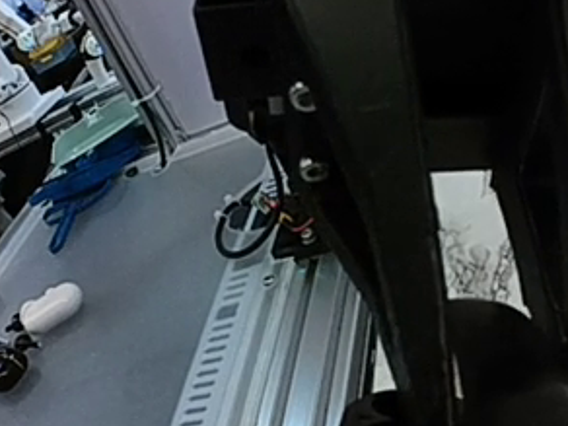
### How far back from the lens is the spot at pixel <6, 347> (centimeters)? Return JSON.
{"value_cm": 58.9}

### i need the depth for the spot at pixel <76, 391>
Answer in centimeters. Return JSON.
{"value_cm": 51.1}

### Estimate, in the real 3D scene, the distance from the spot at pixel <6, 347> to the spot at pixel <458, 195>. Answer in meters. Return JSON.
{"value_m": 0.428}

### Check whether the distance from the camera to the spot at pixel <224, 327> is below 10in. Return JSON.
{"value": false}

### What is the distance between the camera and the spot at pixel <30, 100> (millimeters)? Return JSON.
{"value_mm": 1315}

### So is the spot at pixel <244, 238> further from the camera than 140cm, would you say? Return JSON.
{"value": false}

